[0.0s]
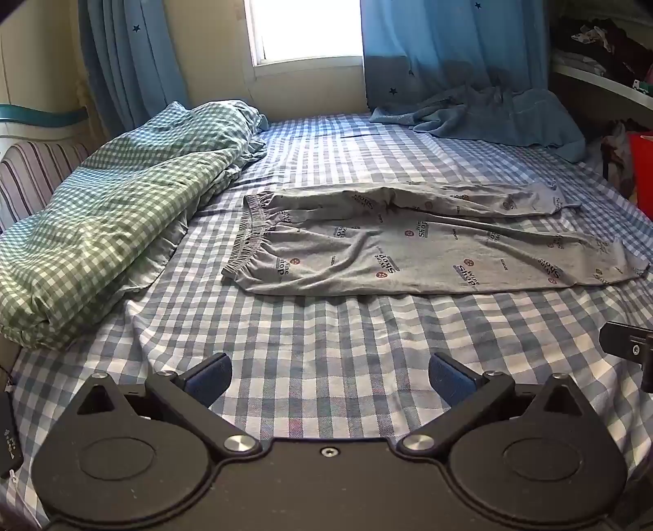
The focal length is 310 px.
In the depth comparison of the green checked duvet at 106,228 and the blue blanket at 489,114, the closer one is the green checked duvet.
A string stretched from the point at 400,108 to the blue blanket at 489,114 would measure 395 mm.
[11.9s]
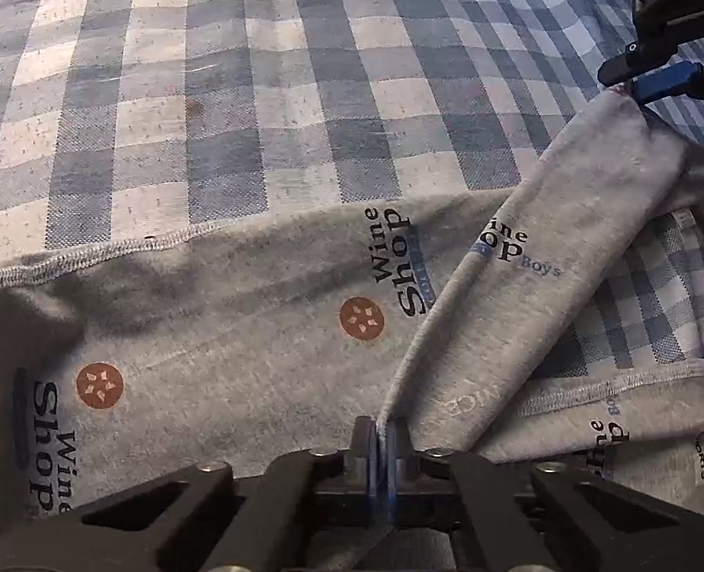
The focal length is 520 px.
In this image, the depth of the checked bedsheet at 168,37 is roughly 236 mm.
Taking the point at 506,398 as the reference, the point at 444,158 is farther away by 65 mm.
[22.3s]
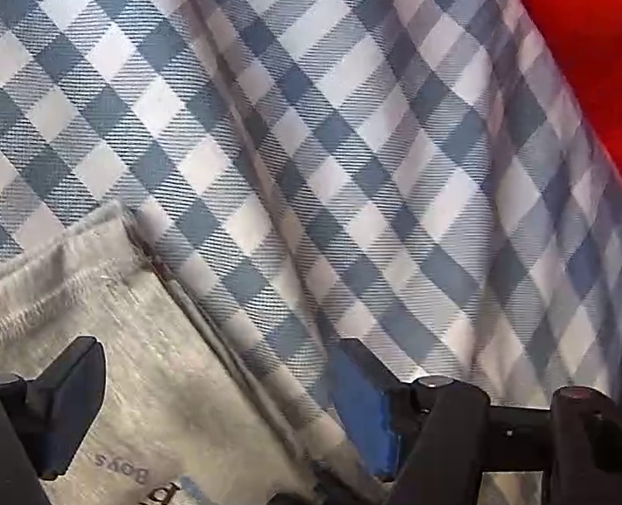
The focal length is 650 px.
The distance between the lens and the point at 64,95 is 198 mm.
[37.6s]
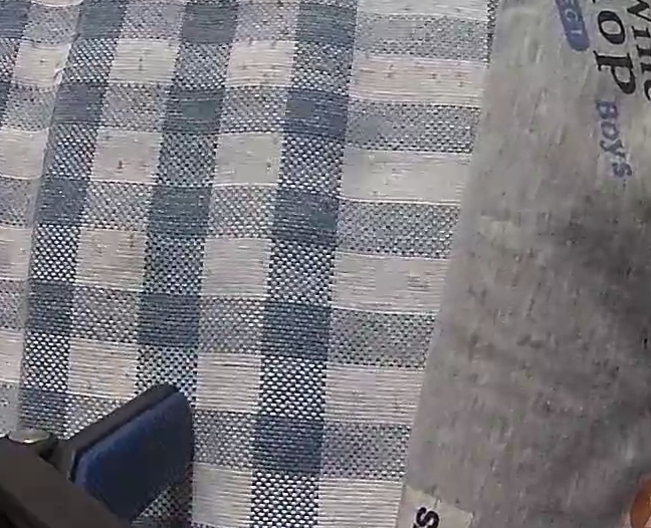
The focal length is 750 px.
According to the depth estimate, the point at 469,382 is 140 mm from the camera.
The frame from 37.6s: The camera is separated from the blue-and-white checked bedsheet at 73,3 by 187 mm.
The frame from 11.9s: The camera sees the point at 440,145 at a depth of 239 mm.
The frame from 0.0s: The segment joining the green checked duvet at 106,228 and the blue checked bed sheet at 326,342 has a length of 448 mm.
